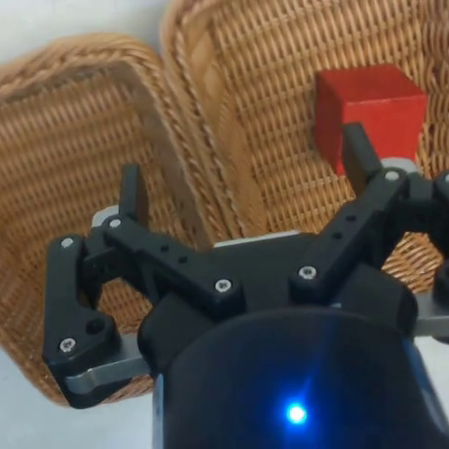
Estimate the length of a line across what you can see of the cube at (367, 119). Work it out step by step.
Real size ≈ 7.2 cm
Endpoints: (315, 124), (425, 114)
Size in the image = √((425 - 315)² + (124 - 114)²) = 110 px
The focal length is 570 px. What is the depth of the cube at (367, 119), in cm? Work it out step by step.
Depth = focal length × real size / size in the image = 570 × 7.2 / 110 = 37.3 cm
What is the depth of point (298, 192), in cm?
43.7
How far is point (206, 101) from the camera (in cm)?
33.7
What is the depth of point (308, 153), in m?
0.42
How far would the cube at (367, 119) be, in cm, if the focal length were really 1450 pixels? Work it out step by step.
Depth = focal length × real size / size in the image = 1450 × 7.2 / 110 = 94.9 cm
